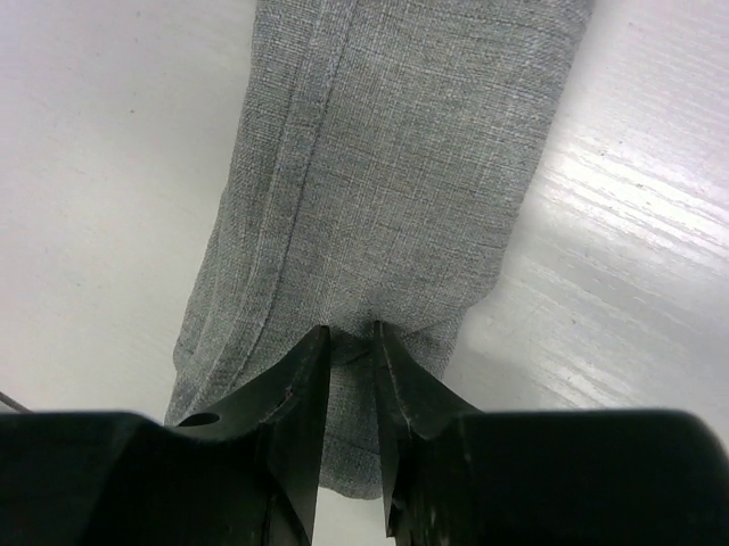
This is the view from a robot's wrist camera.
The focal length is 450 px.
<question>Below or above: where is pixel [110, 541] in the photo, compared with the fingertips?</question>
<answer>Below</answer>
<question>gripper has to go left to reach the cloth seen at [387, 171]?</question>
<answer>No</answer>
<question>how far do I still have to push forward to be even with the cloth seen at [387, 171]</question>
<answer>3 cm</answer>
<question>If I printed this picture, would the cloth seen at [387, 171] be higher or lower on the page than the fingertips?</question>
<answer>Higher</answer>
